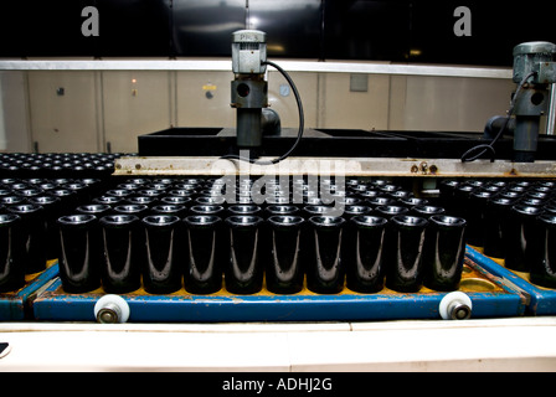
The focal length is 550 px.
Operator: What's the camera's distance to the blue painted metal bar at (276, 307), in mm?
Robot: 948 mm.
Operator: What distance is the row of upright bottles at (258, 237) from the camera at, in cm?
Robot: 97.1 cm.
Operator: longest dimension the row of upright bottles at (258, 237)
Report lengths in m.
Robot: 0.713 m.
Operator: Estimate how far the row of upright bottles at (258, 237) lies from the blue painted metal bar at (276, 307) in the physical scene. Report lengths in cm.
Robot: 12.3 cm.
